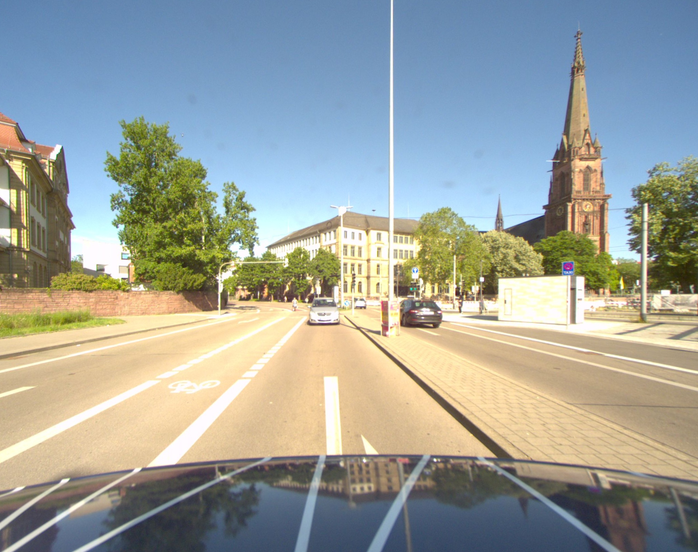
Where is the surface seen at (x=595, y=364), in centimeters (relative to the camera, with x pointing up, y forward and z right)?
(-233, 840, 631)

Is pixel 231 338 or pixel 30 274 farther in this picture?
pixel 30 274

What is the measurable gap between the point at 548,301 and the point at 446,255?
46.4 metres

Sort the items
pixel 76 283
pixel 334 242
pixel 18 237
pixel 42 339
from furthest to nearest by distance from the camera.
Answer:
1. pixel 334 242
2. pixel 18 237
3. pixel 76 283
4. pixel 42 339

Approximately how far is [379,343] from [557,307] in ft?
44.7

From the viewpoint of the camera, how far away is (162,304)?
27.8 meters

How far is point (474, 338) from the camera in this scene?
12.9 m

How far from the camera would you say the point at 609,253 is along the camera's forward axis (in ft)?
283

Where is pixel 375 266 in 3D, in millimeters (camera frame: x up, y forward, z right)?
(2263, 81300, 6487)

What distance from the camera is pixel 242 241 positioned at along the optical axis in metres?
35.6

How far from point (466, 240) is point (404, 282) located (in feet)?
56.1

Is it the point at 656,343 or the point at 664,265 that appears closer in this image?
the point at 656,343

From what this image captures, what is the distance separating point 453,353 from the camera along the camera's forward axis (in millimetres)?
9110

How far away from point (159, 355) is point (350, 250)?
70816 mm

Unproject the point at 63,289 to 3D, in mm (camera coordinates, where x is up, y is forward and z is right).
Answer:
(-951, 21004, -21183)

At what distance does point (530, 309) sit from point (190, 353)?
1892cm

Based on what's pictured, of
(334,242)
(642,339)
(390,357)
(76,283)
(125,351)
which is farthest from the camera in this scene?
(334,242)

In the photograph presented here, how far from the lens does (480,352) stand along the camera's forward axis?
9.50m

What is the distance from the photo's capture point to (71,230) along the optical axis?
56634 millimetres

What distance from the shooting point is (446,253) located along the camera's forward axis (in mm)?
64300

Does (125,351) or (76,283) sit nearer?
(125,351)

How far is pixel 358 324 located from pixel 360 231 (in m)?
66.2

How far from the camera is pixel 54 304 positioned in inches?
804
